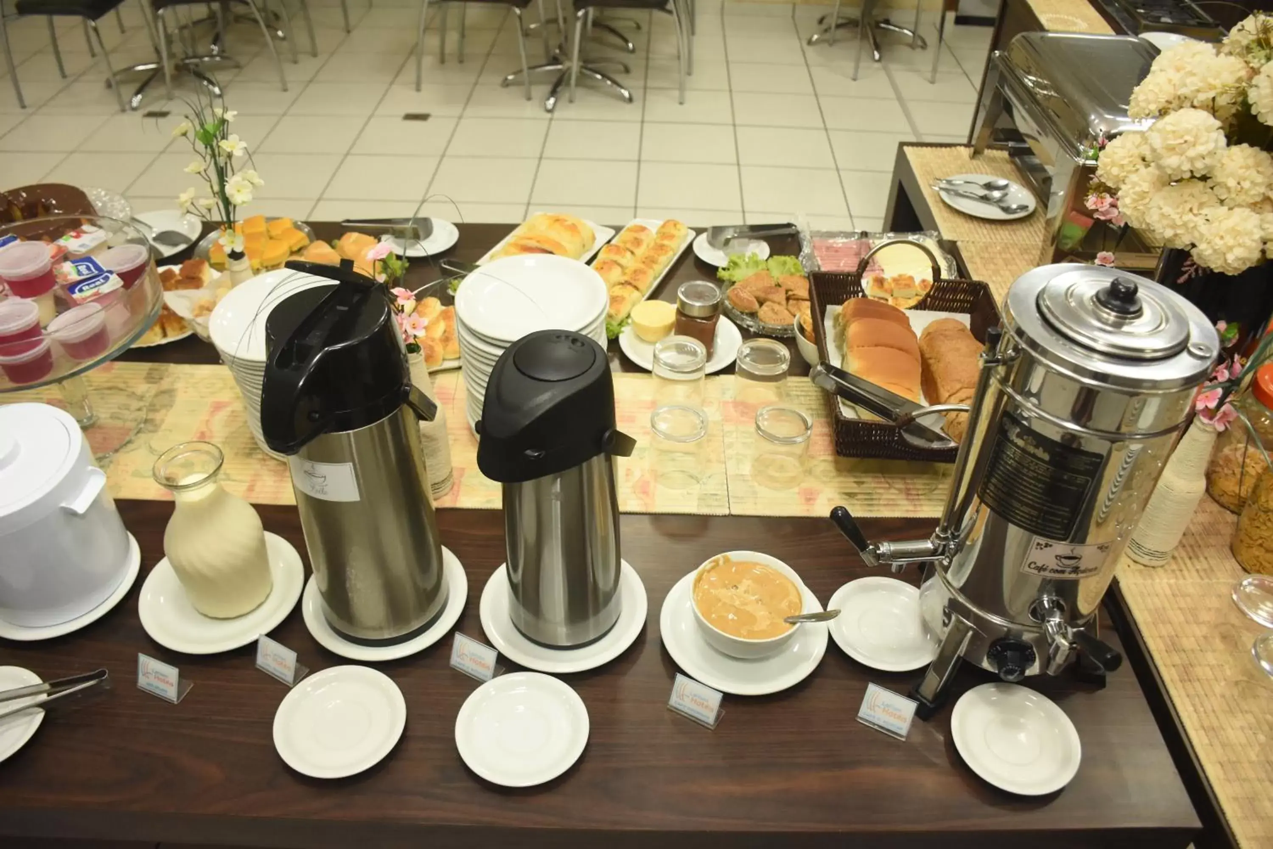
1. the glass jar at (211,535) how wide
I'd estimate 4.3 inches.
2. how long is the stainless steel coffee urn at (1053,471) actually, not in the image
18.1 inches or so.
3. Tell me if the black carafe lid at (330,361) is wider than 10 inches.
nope
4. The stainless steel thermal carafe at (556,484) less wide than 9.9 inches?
yep
